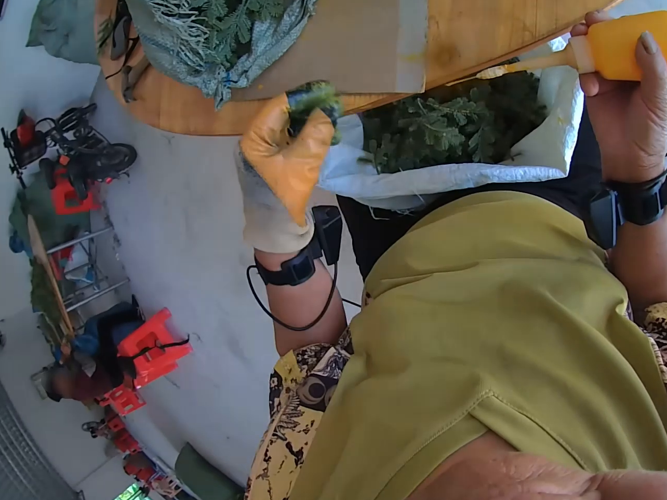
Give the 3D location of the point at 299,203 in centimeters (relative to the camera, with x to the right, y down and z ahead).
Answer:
(-2.9, -3.9, 27.0)

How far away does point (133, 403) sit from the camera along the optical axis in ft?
13.533

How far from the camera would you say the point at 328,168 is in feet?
1.562

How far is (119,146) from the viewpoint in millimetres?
1898

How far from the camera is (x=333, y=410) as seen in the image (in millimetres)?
240

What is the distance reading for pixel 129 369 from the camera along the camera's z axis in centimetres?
203.0

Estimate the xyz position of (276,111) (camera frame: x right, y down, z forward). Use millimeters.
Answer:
(-50, -114, 245)

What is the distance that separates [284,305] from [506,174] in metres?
0.325

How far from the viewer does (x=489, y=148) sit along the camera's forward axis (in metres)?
0.439

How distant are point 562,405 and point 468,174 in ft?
1.066

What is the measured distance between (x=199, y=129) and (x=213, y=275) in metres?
1.584

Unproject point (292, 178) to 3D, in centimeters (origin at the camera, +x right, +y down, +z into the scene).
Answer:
(-3.5, -5.8, 25.7)

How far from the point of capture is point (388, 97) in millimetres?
285

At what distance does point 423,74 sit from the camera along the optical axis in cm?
25.3

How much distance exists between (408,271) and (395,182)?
0.577 ft

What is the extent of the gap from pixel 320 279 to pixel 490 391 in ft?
0.767

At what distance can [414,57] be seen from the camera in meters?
0.250

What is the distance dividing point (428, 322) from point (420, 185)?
9.27 inches
